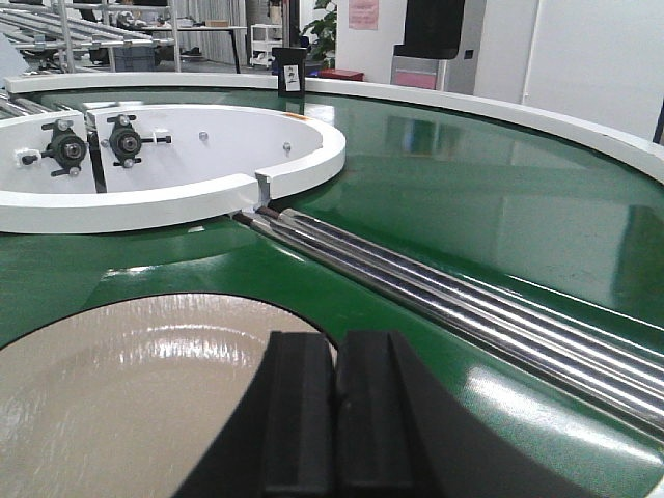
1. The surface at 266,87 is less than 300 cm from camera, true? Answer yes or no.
Yes.
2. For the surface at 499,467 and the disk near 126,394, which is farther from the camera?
The disk near 126,394.
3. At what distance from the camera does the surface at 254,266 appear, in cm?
52.0 cm.
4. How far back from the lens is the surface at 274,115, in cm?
103.0 cm.
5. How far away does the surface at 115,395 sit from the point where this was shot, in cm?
30.3 cm.
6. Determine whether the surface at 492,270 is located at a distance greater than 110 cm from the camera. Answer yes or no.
No.
